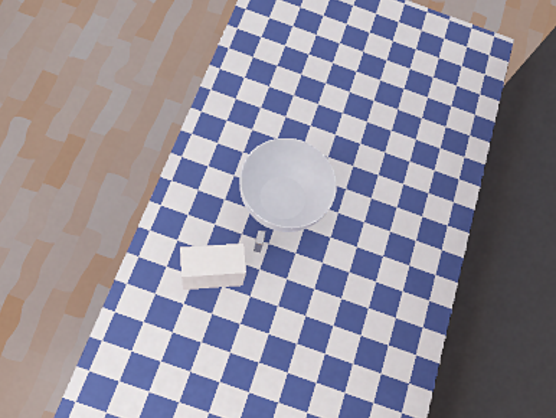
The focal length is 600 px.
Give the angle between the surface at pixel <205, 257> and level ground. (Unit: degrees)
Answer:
0°
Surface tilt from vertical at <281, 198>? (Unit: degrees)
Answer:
90°
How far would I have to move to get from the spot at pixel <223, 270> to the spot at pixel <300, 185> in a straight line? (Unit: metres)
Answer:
0.26 meters
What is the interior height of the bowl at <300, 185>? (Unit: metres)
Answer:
0.08 meters
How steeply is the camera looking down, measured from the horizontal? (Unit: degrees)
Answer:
68°
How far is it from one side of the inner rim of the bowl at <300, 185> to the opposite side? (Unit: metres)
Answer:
0.17 meters
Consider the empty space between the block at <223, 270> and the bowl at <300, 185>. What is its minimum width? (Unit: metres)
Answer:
0.06 meters
